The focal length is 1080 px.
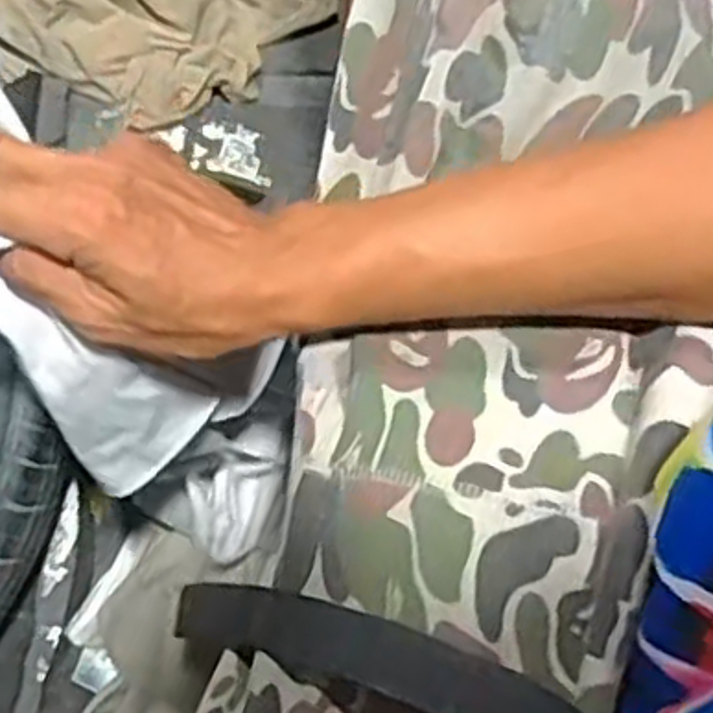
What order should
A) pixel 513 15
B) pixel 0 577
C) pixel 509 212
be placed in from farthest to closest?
1. pixel 0 577
2. pixel 513 15
3. pixel 509 212

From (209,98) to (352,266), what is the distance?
42.6 cm

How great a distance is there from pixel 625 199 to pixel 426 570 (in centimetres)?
15.0

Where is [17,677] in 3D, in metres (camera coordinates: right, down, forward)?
(-0.224, 0.212, 0.694)

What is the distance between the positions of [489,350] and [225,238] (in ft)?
0.38

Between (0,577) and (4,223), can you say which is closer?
(4,223)

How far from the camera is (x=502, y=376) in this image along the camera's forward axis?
1.449ft

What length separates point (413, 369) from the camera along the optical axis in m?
0.45

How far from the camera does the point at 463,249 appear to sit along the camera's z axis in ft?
1.32

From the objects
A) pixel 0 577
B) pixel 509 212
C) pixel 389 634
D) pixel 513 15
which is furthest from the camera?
pixel 0 577

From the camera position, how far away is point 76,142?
0.79m

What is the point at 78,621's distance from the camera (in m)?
0.69

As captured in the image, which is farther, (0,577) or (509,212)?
(0,577)

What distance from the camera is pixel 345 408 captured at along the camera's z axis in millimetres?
440

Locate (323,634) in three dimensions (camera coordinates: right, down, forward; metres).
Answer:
(-0.012, 0.096, 0.379)

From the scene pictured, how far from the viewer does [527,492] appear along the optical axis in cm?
41.6

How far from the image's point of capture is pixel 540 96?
0.45 metres

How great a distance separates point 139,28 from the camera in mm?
790

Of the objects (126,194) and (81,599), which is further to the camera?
(81,599)

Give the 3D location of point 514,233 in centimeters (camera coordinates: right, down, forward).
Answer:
(5.6, -4.5, 40.0)

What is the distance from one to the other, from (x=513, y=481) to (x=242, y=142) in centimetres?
44.8

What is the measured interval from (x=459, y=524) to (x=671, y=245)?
125 mm

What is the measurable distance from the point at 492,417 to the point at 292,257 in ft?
0.33
